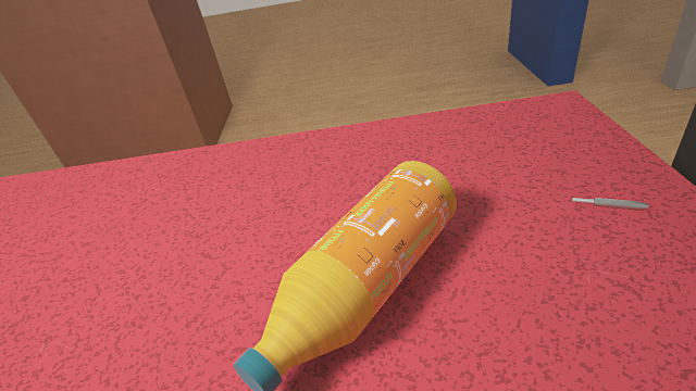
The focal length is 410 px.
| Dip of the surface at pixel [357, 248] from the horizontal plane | 21 deg |
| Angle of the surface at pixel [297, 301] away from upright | 63 deg |
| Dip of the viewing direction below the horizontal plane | 37 deg |
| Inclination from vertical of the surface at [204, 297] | 90 deg |
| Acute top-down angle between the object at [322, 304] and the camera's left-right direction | 53 deg |
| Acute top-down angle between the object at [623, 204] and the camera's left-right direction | 20 deg |
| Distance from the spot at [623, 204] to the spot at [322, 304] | 290 millimeters |
